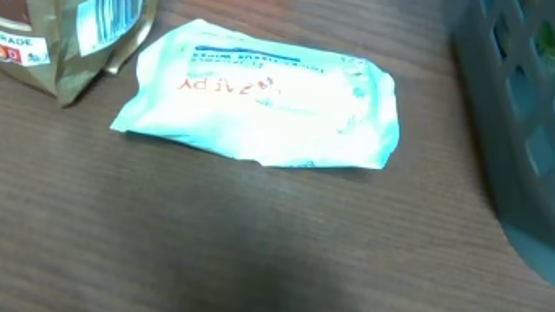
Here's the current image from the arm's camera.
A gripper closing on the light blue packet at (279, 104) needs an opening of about 5.8cm.
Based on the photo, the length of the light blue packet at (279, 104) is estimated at 12.7cm.
